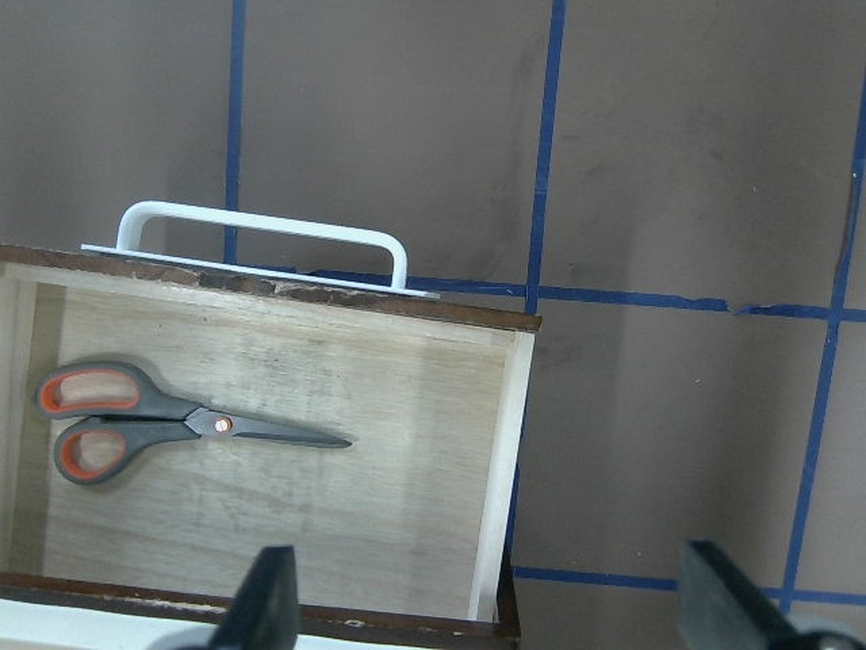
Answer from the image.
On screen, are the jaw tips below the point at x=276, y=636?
No
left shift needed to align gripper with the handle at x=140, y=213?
Yes
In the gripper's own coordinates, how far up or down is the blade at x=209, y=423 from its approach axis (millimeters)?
22 mm down
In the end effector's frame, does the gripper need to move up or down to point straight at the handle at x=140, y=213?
Up
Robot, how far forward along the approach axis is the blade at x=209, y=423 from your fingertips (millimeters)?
About 223 mm
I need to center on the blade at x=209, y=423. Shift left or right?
Left
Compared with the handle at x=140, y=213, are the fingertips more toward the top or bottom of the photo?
Bottom
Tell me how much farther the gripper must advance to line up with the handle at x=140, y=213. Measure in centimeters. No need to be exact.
About 20 cm
